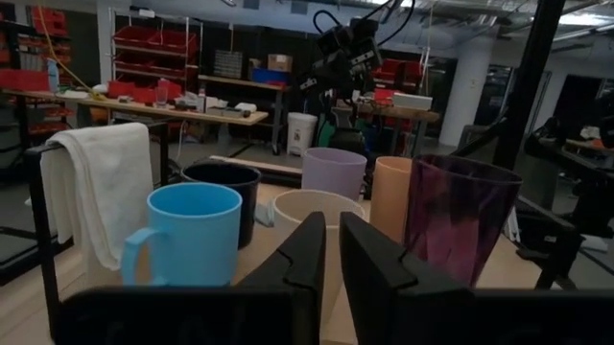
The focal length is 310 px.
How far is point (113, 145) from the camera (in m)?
0.307
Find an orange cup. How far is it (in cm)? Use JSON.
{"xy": [393, 217], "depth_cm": 37.0}
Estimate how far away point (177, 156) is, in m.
3.867
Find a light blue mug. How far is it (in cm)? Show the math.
Position in the image: (190, 234)
Endpoints: (134, 233), (238, 235)
Span in pixels = √((238 - 134)² + (235 - 233)²) = 104 px
Actual span ≈ 9.1 cm
Distance from the camera = focal length × actual span / span in pixels = 310 × 9.1 / 104 = 27.1 cm
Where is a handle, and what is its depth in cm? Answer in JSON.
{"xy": [135, 241], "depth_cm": 24.1}
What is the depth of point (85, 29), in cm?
475.3
